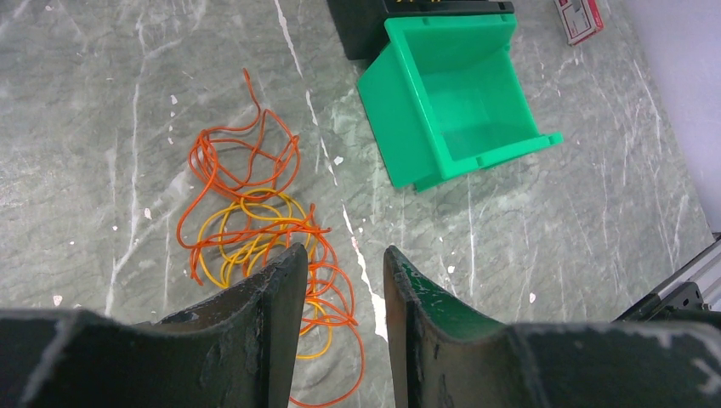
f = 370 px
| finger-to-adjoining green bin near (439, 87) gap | 10.7 inches |
